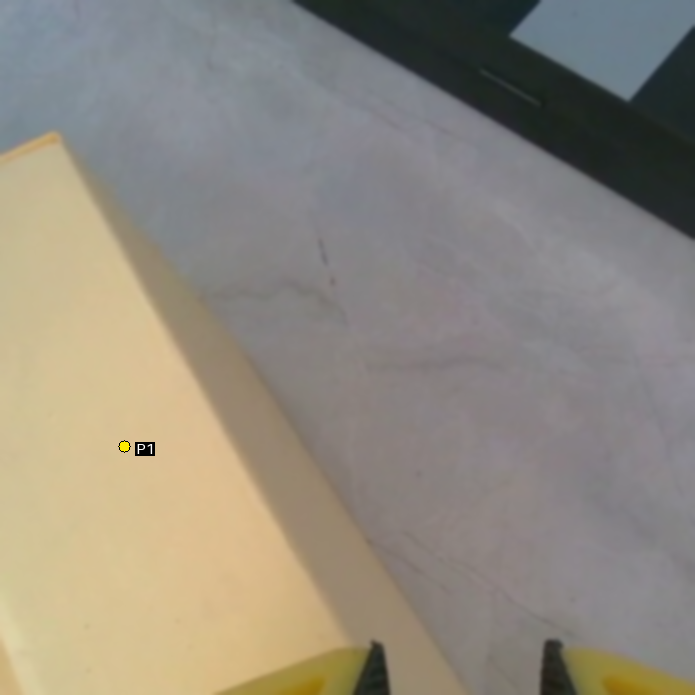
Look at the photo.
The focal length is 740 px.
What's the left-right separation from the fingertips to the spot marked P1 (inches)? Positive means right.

-2.0

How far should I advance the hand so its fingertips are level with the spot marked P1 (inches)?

1.1

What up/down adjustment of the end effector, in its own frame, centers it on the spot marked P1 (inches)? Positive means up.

0.7

